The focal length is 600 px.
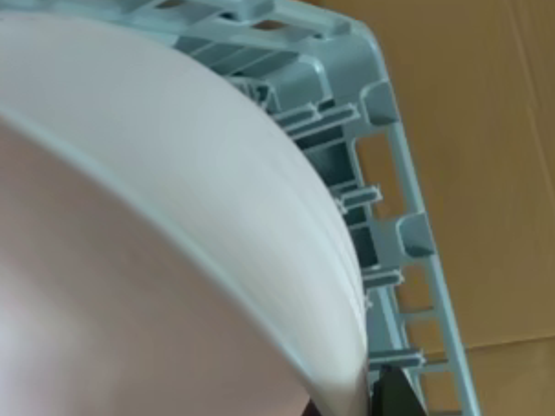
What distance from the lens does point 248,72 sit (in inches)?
15.51

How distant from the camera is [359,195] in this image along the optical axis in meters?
0.39

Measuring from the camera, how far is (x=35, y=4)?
221 mm

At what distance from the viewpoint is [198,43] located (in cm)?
31.0

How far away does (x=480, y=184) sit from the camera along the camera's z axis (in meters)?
0.53

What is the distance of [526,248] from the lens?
519 millimetres

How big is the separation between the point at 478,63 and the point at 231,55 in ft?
0.87

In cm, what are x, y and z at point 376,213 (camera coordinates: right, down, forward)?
(7.2, 0.4, 42.0)

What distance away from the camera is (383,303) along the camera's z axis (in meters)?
0.42

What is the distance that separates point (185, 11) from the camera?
0.886 feet

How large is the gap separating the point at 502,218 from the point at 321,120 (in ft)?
0.72

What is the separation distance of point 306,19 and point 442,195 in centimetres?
27.7

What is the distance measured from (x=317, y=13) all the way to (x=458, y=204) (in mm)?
273

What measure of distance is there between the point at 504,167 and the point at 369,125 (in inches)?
7.06

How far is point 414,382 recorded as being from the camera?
1.378 ft

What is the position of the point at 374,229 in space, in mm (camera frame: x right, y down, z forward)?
(70, 15, 416)

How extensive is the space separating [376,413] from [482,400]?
0.55 meters

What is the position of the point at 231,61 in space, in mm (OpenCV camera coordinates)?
(-26, -88, 361)
